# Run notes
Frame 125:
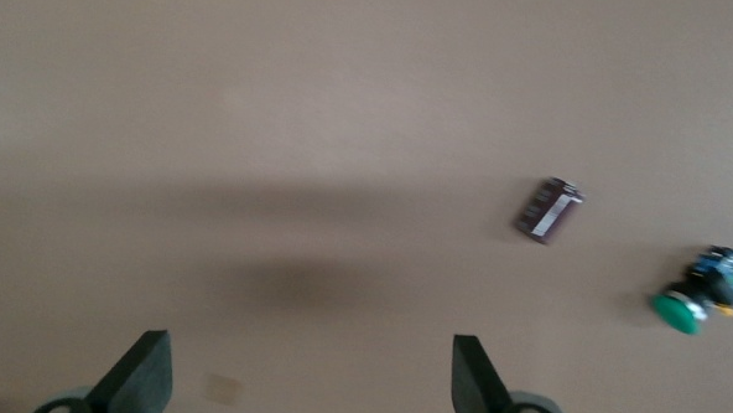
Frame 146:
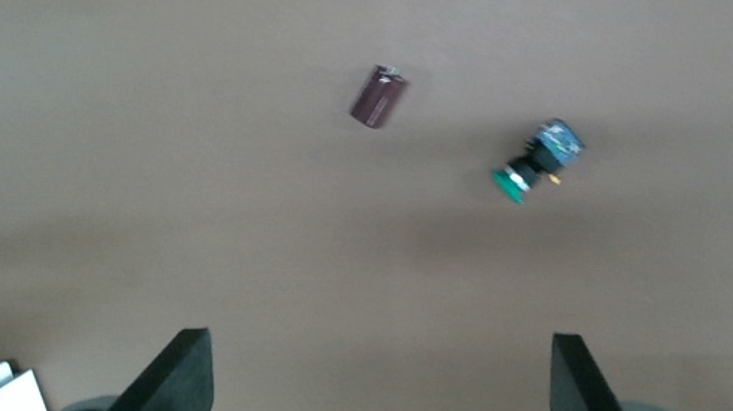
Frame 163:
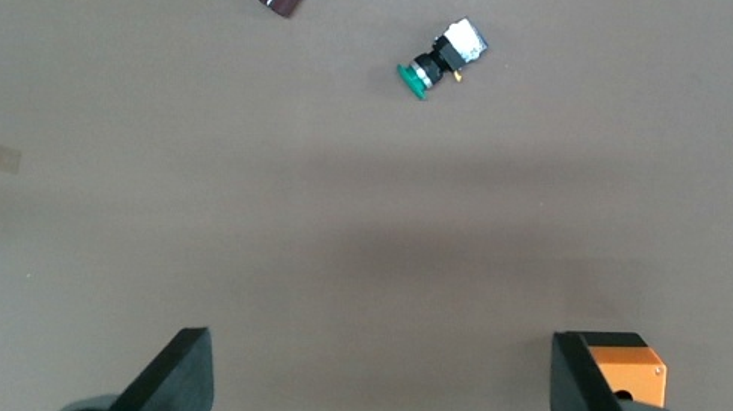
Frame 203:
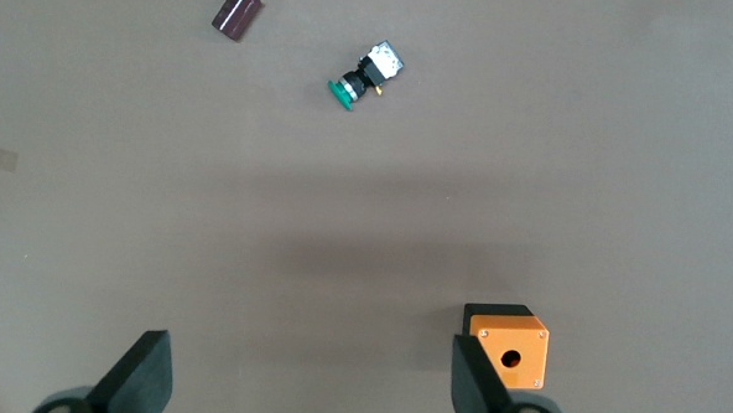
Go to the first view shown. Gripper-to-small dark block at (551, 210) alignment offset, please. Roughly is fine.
179 mm right, 0 mm up

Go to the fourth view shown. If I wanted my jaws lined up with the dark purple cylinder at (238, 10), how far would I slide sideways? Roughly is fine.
99 mm left

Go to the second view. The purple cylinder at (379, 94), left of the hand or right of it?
left

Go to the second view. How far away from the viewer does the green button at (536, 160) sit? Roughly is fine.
498 mm

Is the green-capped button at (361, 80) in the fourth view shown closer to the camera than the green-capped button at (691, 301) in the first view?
no

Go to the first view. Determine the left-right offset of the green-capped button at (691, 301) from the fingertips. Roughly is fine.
299 mm right

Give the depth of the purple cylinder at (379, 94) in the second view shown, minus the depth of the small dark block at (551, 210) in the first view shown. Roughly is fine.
117 mm

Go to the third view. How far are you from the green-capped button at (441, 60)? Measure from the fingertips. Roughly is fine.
369 mm

